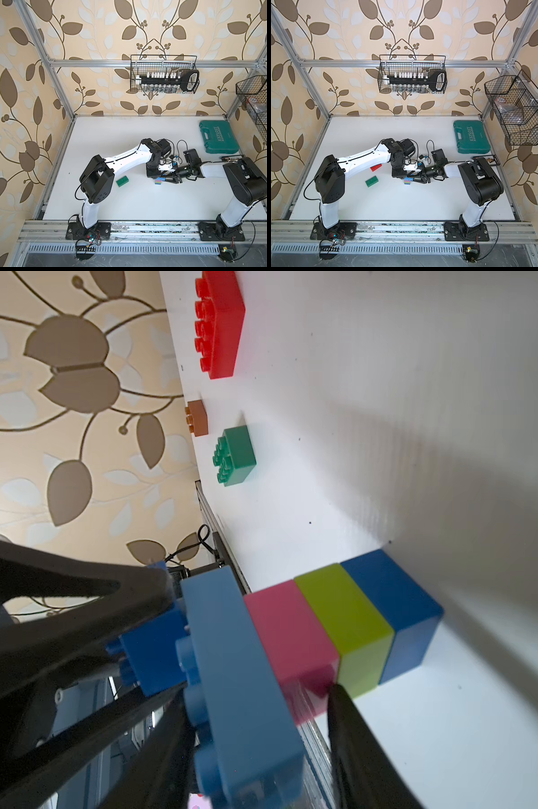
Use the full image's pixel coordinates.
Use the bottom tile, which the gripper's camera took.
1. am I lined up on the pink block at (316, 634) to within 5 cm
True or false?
True
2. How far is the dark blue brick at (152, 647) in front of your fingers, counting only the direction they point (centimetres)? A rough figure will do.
2 cm
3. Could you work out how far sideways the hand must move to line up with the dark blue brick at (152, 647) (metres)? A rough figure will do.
Left 0.04 m
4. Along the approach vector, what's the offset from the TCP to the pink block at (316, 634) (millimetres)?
6 mm
